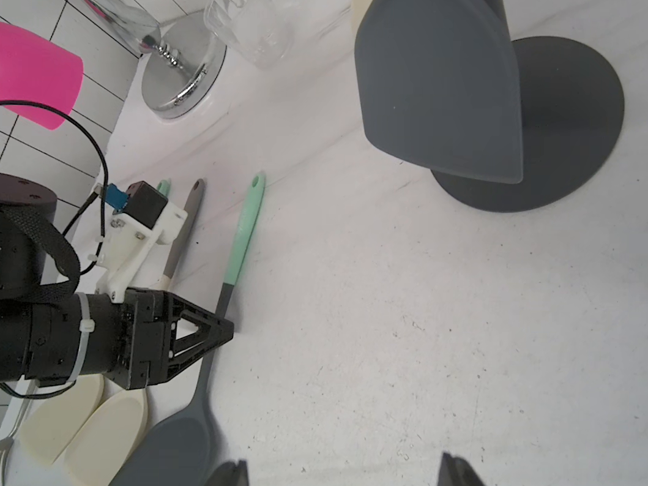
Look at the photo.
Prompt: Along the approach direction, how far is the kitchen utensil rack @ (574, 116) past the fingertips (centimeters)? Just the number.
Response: 24.1

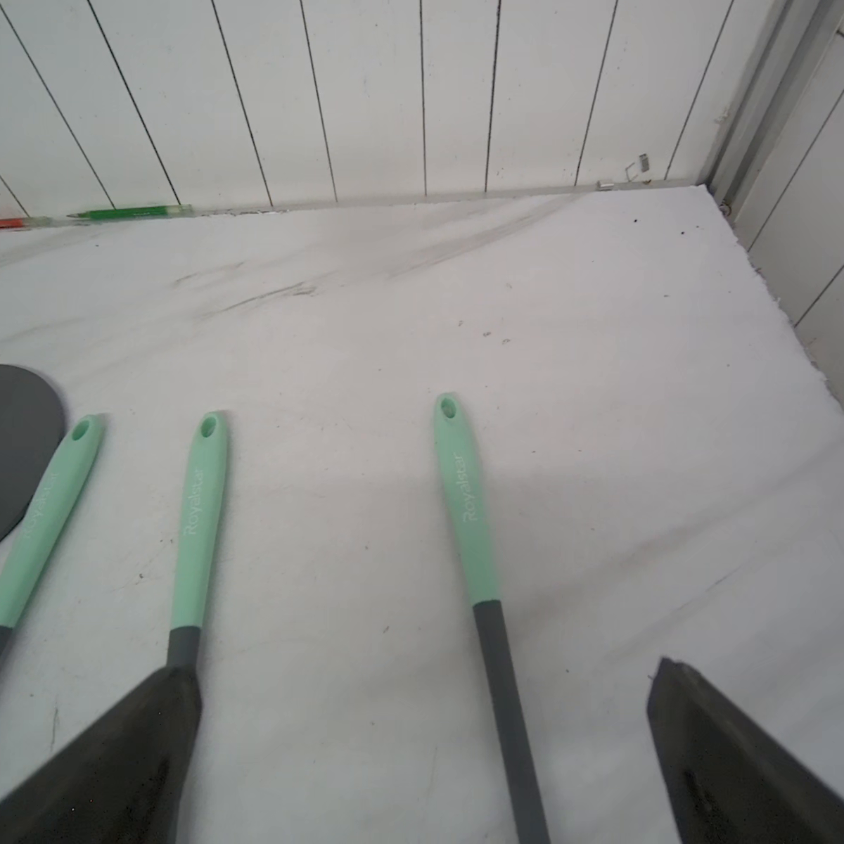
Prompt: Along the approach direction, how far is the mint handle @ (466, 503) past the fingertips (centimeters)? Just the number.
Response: 12.4

